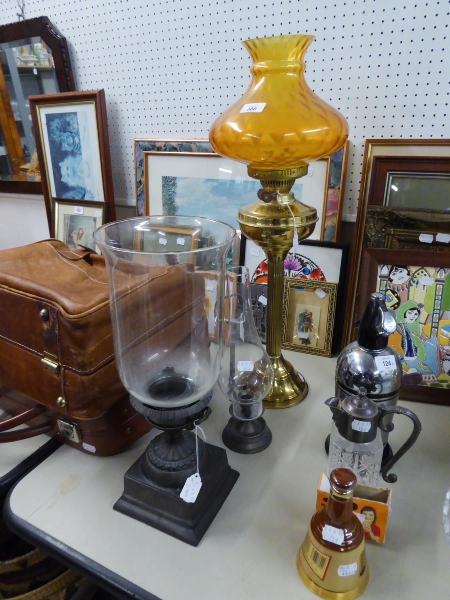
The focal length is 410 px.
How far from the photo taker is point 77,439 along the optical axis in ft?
2.52

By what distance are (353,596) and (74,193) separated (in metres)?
1.28

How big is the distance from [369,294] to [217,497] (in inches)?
20.4

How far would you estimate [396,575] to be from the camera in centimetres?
56

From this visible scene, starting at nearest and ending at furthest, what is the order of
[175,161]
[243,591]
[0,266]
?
[243,591]
[0,266]
[175,161]

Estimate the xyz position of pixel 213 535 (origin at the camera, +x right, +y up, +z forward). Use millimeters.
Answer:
(-17, -363, 629)

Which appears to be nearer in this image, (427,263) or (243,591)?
(243,591)

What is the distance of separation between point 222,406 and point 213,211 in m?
0.54

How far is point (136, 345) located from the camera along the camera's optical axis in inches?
26.7

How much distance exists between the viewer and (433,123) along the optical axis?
0.88 meters

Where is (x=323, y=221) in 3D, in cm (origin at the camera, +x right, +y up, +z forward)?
(25, 20, 101)

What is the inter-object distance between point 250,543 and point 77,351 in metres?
0.41

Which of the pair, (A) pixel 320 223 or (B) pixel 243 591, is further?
(A) pixel 320 223

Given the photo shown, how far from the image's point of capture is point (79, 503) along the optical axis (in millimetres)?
686

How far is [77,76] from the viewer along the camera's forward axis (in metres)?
1.26

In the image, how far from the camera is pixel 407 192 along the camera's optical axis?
0.91 metres

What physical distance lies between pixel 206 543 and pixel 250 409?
0.25m

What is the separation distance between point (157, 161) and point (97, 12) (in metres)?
0.44

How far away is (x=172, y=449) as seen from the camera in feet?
2.21

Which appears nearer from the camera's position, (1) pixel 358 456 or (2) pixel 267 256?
(1) pixel 358 456

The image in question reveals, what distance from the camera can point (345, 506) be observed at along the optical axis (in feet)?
1.68

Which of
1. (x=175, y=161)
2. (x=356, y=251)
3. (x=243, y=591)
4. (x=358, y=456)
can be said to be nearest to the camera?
(x=243, y=591)

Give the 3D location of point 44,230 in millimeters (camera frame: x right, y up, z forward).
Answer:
(-714, 274, 1605)
